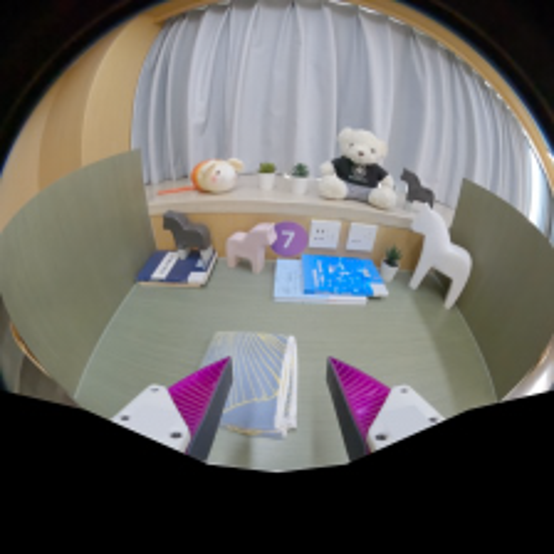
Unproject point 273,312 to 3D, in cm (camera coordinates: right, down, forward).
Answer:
(-1.0, 8.7, 51.3)

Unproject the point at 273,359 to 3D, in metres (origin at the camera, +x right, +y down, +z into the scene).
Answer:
(-0.008, 0.155, 0.382)

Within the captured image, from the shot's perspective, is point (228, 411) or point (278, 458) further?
point (228, 411)

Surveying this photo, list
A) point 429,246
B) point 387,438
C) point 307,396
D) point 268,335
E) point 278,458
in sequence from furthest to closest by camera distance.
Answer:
point 429,246 > point 268,335 > point 307,396 > point 278,458 > point 387,438

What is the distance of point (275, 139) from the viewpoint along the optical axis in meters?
0.882

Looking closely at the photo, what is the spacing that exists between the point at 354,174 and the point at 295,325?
47.5cm

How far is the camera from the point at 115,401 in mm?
275

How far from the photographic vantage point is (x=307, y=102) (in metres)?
0.708

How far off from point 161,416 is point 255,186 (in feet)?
2.480

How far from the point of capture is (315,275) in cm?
59.0

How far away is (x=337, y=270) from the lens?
61.1 cm

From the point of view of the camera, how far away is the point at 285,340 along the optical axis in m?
0.406

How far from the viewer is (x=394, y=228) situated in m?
0.590

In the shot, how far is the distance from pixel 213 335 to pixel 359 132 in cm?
68.4

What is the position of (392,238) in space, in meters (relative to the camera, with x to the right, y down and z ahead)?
(0.362, -0.119, 0.610)

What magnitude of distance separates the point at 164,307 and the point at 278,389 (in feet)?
1.169

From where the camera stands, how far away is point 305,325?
48.2cm

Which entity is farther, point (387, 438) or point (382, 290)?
point (382, 290)

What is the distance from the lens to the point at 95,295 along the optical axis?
1.271 feet

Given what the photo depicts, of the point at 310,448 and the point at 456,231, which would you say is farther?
the point at 456,231

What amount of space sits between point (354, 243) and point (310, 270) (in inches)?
6.62

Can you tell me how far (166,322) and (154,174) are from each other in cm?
87.3

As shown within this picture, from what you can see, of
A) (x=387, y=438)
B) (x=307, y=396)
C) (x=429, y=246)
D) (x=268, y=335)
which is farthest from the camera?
(x=429, y=246)
